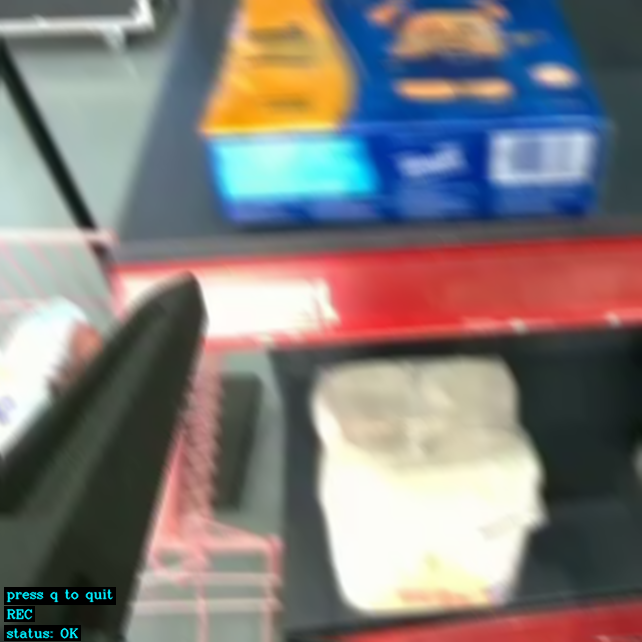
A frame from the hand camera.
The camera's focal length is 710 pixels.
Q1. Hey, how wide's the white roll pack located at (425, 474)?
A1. Around 15.9 centimeters.

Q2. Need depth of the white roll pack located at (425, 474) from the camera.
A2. Around 49.7 centimeters.

